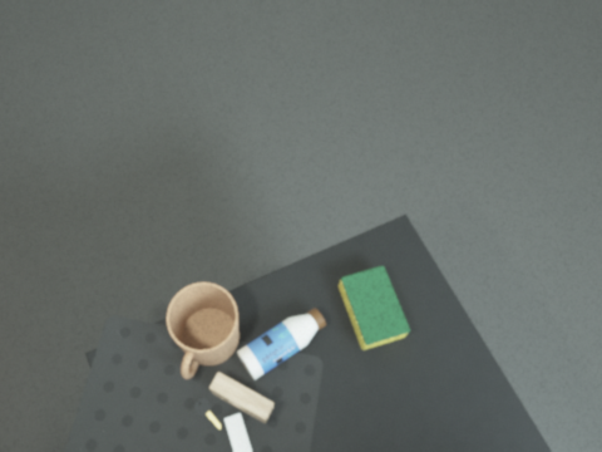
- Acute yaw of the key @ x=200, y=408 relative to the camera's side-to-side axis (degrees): 47
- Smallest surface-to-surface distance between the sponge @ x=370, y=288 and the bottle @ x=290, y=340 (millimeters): 43
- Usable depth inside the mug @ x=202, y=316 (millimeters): 110
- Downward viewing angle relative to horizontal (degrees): 66
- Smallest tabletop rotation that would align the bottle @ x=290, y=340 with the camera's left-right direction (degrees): 35
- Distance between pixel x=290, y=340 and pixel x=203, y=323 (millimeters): 137
